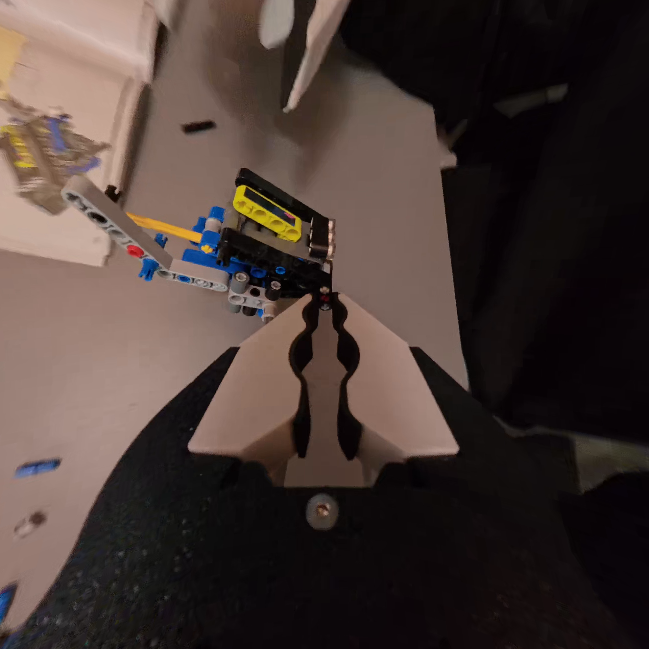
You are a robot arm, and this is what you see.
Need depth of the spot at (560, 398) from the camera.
approx. 0.276 meters
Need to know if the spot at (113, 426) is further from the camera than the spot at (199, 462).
yes
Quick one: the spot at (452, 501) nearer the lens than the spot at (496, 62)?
yes
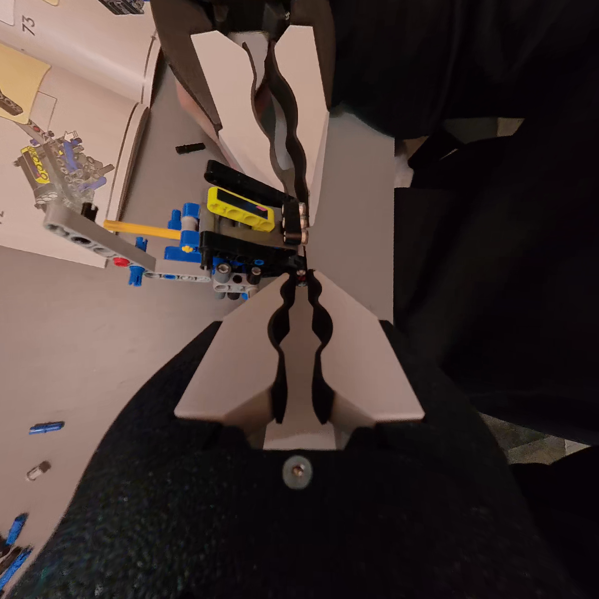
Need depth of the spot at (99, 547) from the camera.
approx. 0.041 meters
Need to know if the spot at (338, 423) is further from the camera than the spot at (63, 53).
no
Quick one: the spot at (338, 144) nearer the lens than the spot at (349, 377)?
no
